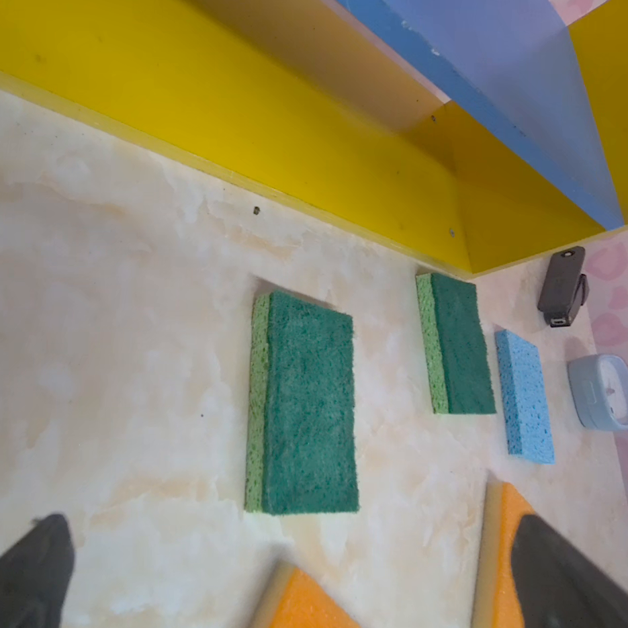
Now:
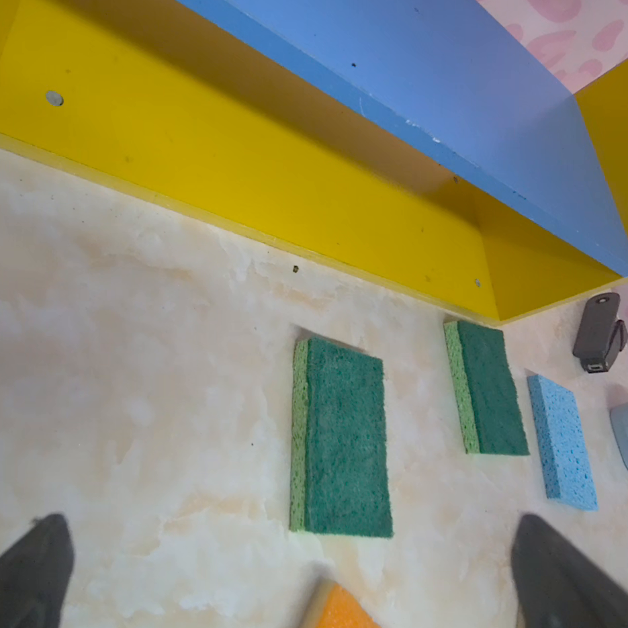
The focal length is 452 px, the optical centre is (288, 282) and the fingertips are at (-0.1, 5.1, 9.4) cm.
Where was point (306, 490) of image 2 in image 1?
[265, 465]
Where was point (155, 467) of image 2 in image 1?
[79, 450]
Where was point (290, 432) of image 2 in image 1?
[247, 400]
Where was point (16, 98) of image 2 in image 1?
out of view
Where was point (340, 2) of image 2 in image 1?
out of view
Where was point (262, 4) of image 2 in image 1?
out of view
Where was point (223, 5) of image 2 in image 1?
out of view
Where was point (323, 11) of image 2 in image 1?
out of view
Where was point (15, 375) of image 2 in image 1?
out of view
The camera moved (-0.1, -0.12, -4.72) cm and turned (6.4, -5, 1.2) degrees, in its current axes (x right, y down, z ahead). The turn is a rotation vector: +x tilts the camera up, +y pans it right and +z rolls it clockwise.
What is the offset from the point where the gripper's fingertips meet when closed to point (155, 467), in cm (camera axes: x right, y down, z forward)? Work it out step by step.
Same point in image 1: (79, 450)
Lens distortion: small
Without the rotation = (79, 450) rotated by (-6.4, 5, -1.2) degrees = (120, 507)
Parallax in y = 507 − 467 = 40 px
Pixels from centre = 507 − 282 = 225 px
Depth = (focal length × move down − pixels from centre × move ahead) ÷ parallax = (452 × (-0.12) − 225 × (-4.72)) ÷ 40 = (-54.24 − (-1062)) ÷ 40 = 1007.76 ÷ 40 = 25.2 cm
Right of the camera ≈ -7.4 cm
Down from the camera ≈ 9.6 cm
Offset = (right, down, depth) − fingertips = (-7.4, 9.6, 25.2) − (-0.1, 5.1, 9.4) = (-7.3, 4.5, 15.8) cm
If I closed now, would that point be between the fingertips? no
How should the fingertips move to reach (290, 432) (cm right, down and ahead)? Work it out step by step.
Same point in image 1: (247, 400)
Lens distortion: small, but non-square pixels can throw off triangulation
Estimated depth ≈ 30.4 cm
Right of the camera ≈ 0.1 cm
Down from the camera ≈ 9.4 cm
Offset = (right, down, depth) − fingertips = (0.1, 9.4, 30.4) − (-0.1, 5.1, 9.4) = (0.2, 4.3, 21.0) cm
If I closed now, would that point be between the fingertips? no
